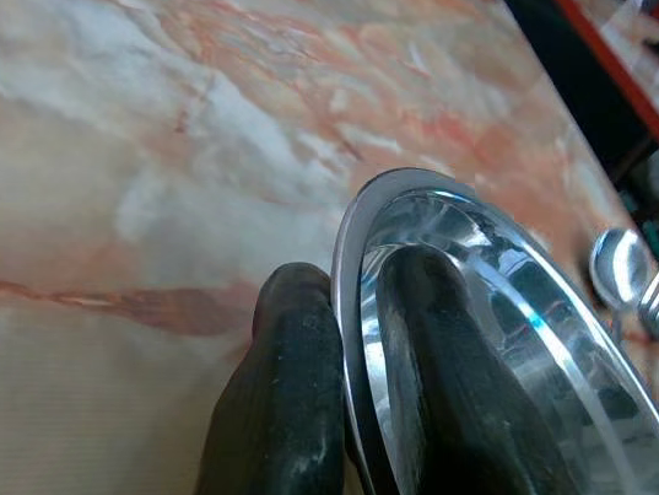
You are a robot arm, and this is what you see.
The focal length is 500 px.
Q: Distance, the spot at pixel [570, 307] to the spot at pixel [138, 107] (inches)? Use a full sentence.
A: The 3D distance between the spot at pixel [570, 307] and the spot at pixel [138, 107] comes to 6.7 in.
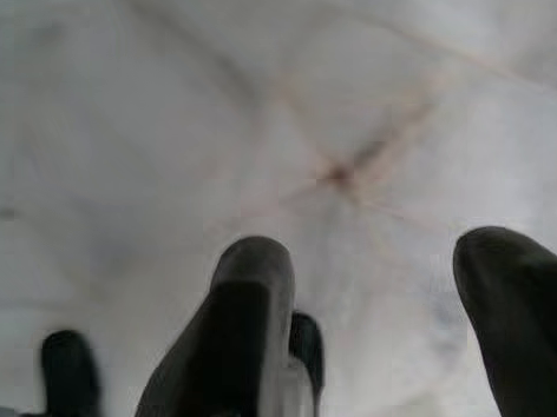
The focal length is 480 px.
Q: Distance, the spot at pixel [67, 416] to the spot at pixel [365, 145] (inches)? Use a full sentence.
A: The 3D distance between the spot at pixel [67, 416] and the spot at pixel [365, 145] comes to 19.8 in.
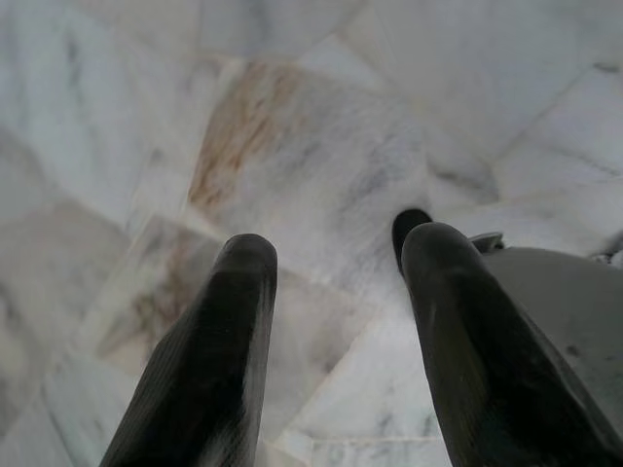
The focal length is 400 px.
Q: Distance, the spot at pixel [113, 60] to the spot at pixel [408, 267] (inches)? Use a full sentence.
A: The 3D distance between the spot at pixel [113, 60] and the spot at pixel [408, 267] comes to 30.5 in.
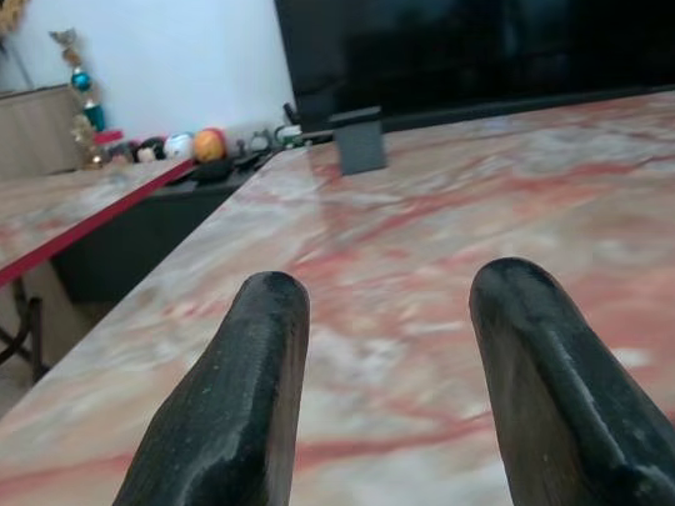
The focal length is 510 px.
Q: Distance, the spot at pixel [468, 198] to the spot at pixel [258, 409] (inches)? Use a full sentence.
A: The 3D distance between the spot at pixel [468, 198] and the spot at pixel [258, 409] comes to 19.2 in.
